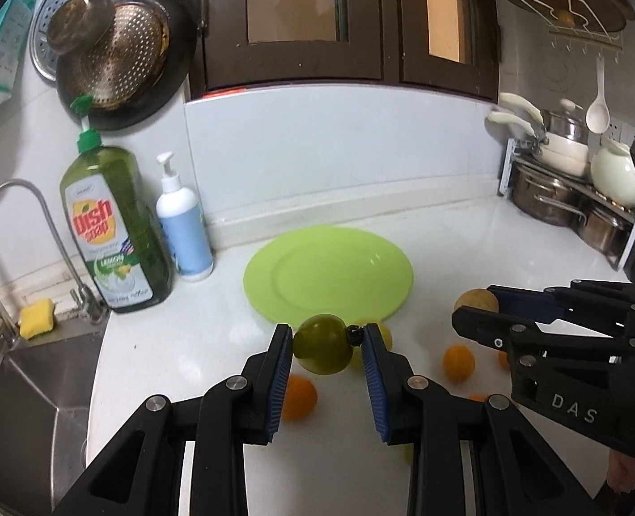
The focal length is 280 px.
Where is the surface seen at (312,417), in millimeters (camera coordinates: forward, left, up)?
(211, 5, -139)

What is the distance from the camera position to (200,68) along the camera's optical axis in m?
0.349

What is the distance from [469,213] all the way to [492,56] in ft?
1.581

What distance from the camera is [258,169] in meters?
0.421

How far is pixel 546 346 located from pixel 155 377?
330 mm

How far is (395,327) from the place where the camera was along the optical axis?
29.5cm

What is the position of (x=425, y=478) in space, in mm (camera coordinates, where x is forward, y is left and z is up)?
(40, -22, -46)

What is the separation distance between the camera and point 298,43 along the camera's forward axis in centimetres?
38.0

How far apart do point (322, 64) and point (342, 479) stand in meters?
0.585

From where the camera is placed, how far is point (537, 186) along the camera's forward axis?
476 mm

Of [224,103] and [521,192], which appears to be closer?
[224,103]

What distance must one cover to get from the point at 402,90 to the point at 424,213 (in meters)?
0.255

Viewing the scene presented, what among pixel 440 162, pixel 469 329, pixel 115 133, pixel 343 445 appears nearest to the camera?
pixel 469 329

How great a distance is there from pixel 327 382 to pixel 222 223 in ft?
1.025

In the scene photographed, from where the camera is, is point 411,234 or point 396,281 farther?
point 411,234

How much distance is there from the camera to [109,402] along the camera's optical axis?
0.205 metres

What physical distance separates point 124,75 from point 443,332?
51.4 cm

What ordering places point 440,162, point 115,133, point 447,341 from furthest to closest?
1. point 440,162
2. point 115,133
3. point 447,341

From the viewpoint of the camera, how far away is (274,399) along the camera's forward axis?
0.247 feet

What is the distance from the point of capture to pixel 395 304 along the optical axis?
0.991 feet

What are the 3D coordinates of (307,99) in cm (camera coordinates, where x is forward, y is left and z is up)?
(38.4, 1.7, 25.2)

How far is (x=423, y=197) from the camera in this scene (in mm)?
548

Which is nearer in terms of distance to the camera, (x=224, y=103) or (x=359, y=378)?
(x=359, y=378)
